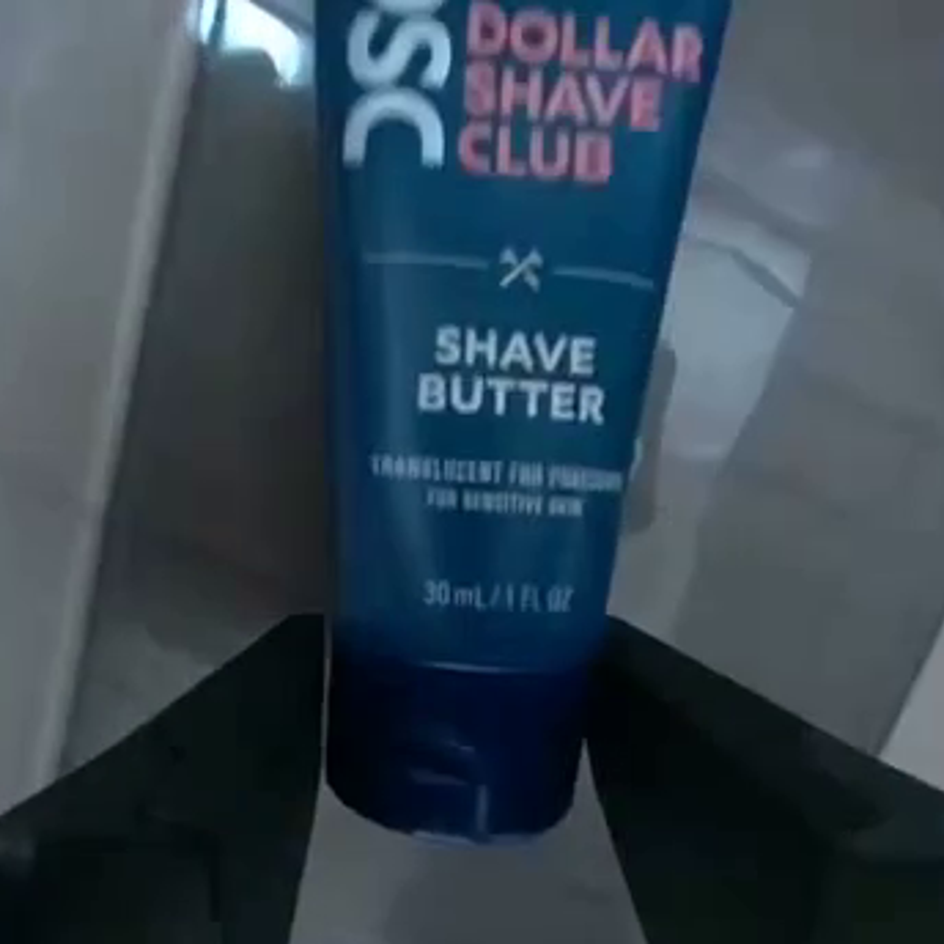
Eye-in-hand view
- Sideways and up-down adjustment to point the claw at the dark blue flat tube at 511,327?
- 0.2 cm to the right and 4.2 cm up
